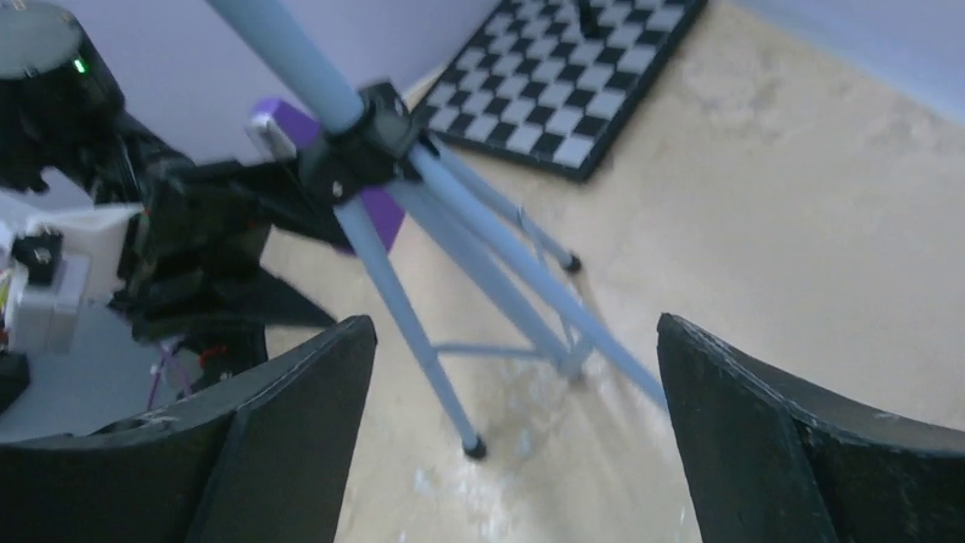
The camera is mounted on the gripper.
the stand @ (375, 150) sideways distance from gripper = Left 0.058 meters.
the tripod leg @ (353, 217) horizontal offset from tool tip = Left 0.077 meters.
TCP to the tripod leg @ (353, 217) along tool axis = 0.105 meters.
jaw tips to the stand @ (375, 150) forward along the gripper's axis = 0.101 meters.
